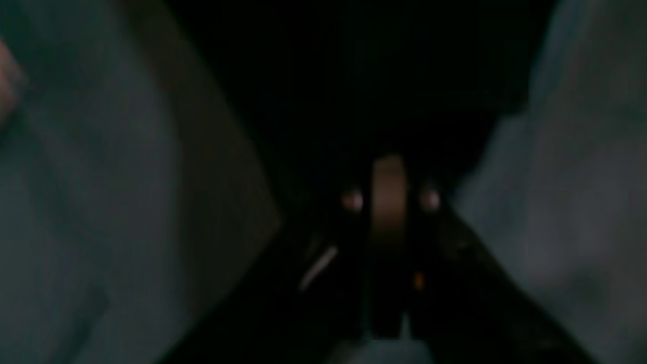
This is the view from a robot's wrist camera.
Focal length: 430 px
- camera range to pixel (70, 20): 12 in
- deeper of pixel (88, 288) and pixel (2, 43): pixel (2, 43)
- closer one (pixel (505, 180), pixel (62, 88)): pixel (505, 180)
